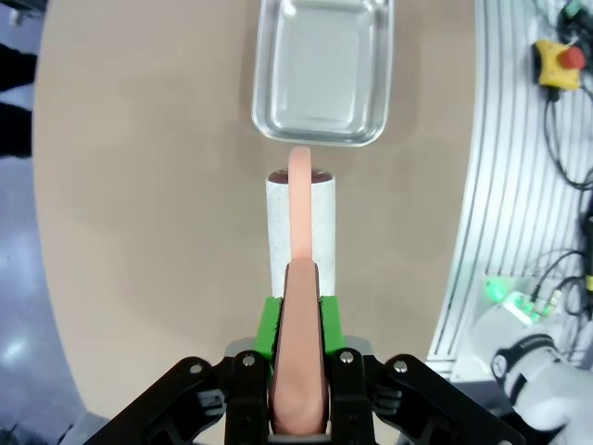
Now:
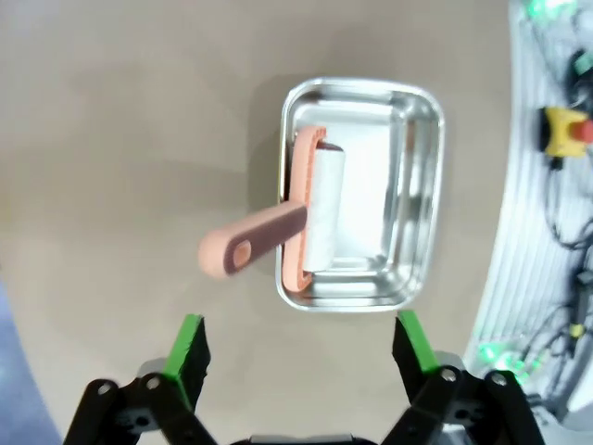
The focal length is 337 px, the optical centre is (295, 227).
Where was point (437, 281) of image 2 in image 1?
[415, 156]
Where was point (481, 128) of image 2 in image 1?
[445, 22]
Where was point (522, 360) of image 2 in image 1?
[533, 302]
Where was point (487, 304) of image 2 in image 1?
[491, 234]
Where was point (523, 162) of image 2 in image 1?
[516, 96]
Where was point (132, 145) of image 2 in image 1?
[159, 34]
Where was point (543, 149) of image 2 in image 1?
[537, 81]
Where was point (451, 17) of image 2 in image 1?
out of view
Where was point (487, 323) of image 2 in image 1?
[492, 256]
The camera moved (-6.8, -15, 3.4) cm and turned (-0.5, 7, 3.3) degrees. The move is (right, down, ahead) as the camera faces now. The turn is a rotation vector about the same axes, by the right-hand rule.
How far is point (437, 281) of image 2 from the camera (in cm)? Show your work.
Same point in image 1: (415, 156)
Lens distortion: too large to triangulate
Depth ≈ 34.3 cm
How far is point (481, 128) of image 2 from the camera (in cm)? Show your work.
Same point in image 1: (445, 22)
Lens distortion: too large to triangulate
Depth ≈ 29.9 cm
